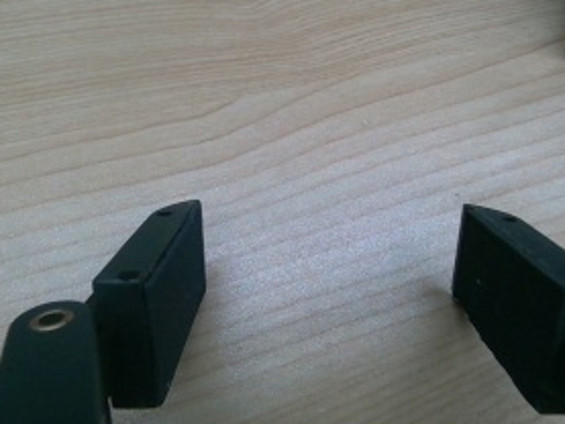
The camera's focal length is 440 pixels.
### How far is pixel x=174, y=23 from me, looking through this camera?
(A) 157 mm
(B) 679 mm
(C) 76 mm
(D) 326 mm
(A) 157 mm

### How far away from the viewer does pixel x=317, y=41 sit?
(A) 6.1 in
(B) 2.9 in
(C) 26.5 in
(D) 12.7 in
(A) 6.1 in

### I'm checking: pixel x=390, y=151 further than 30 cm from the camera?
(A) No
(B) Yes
(A) No

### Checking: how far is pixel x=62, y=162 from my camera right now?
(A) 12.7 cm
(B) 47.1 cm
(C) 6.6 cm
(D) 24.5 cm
(A) 12.7 cm

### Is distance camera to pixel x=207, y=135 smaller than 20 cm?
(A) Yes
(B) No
(A) Yes

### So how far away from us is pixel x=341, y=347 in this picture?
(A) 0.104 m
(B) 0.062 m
(A) 0.104 m

